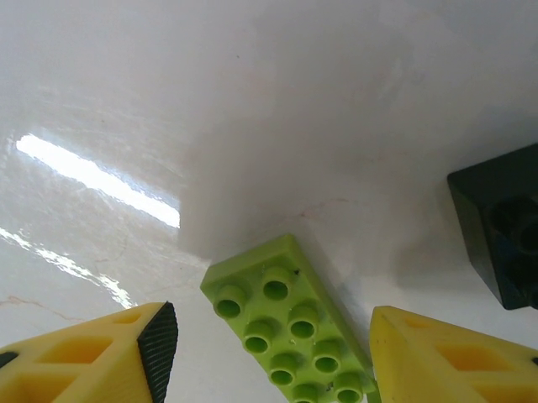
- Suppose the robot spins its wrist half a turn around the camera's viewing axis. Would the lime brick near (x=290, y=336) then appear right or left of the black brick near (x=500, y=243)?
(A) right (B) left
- A
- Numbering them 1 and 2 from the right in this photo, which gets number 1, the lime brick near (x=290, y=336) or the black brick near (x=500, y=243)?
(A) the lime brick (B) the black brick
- B
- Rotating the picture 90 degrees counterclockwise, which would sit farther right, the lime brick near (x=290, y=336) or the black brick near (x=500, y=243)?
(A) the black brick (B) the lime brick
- B
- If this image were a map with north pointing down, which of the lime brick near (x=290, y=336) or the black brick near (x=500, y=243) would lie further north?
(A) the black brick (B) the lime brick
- B
